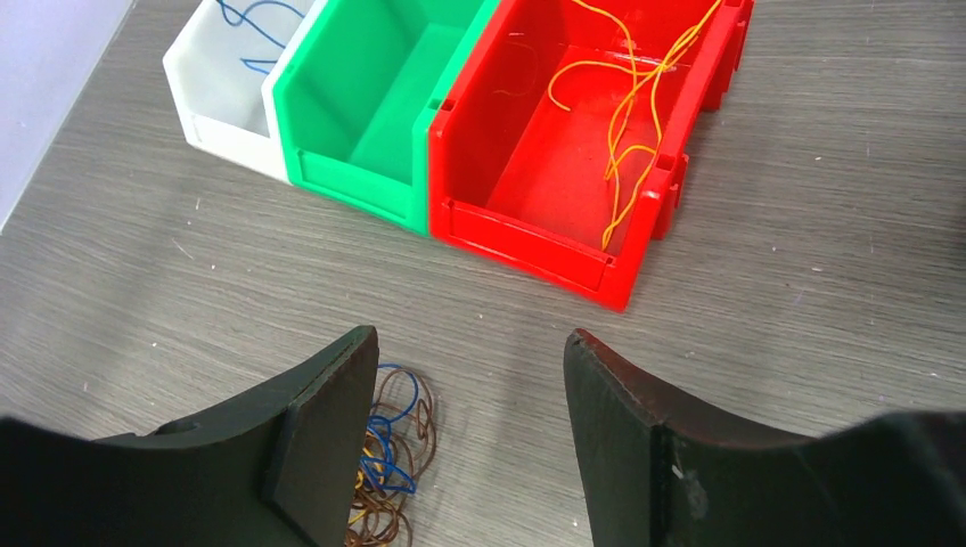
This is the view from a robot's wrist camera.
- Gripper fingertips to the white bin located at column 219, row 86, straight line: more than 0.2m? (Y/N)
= Y
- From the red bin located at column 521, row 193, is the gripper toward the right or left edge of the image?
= left
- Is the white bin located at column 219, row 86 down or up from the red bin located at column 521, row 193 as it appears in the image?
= up
